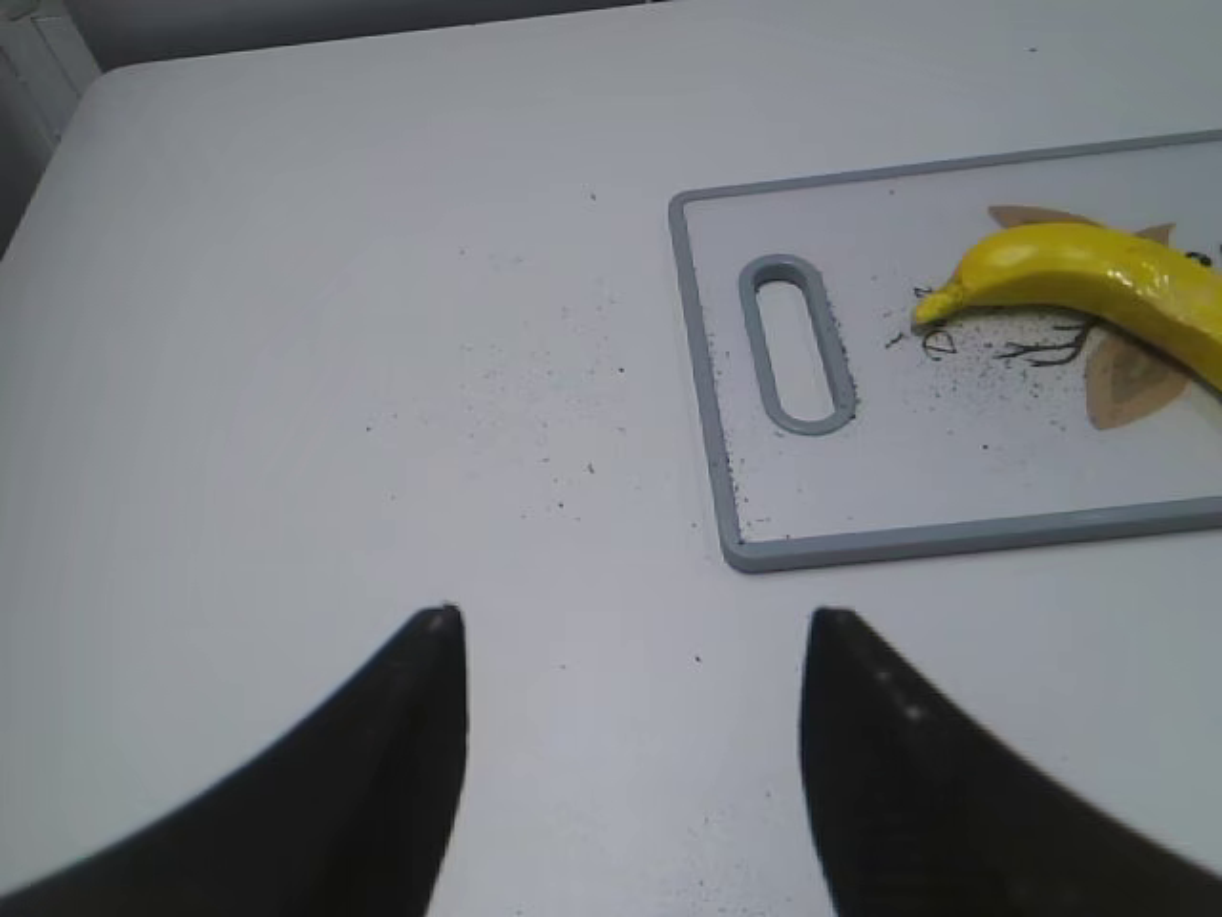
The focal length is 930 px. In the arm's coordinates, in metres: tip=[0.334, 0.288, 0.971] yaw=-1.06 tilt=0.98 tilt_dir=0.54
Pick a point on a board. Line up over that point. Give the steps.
Board: at (898, 478)
Where the gripper would land: below the picture
Offset right in the picture ≈ 0.103 m
Offset up in the picture ≈ 0.163 m
Picture right, in the arm's axes = (cos(yaw), sin(yaw)) = (cos(-1.06), sin(-1.06)) = (0.489, -0.872)
Picture up, in the arm's axes = (-sin(yaw), cos(yaw)) = (0.872, 0.489)
Move = offset right × picture right + offset up × picture up = 0.103 × (0.489, -0.872) + 0.163 × (0.872, 0.489) = (0.193, -0.010) m
New position = tip + move = (0.334, 0.288) + (0.193, -0.010) = (0.527, 0.278) m
Length of the move = √(0.193² + (-0.010)²) = 0.193 m
Lined up already (within 0.02 m)? 0.193 ≥ 0.02, so no
